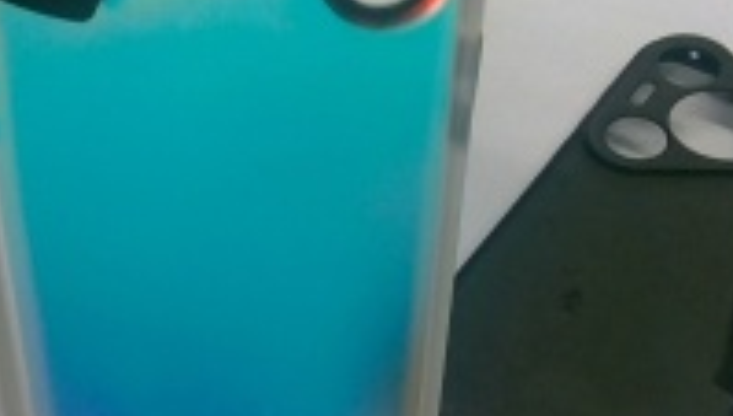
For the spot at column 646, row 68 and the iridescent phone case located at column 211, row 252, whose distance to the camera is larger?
the spot at column 646, row 68
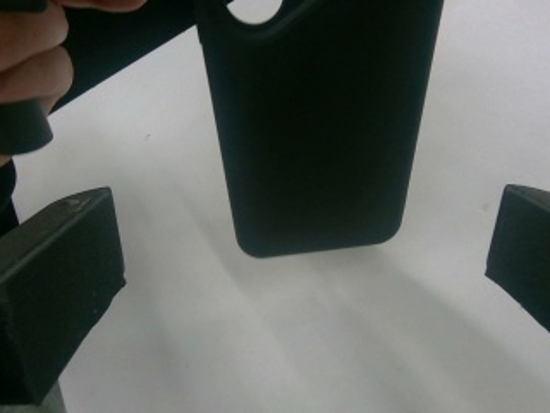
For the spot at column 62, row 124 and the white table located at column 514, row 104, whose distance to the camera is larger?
the spot at column 62, row 124
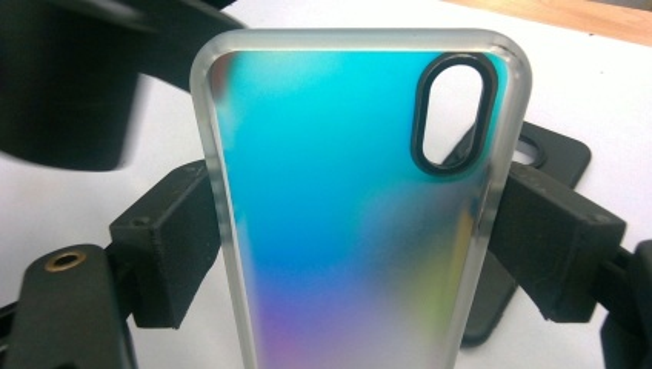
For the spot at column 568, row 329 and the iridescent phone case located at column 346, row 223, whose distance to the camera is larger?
the spot at column 568, row 329
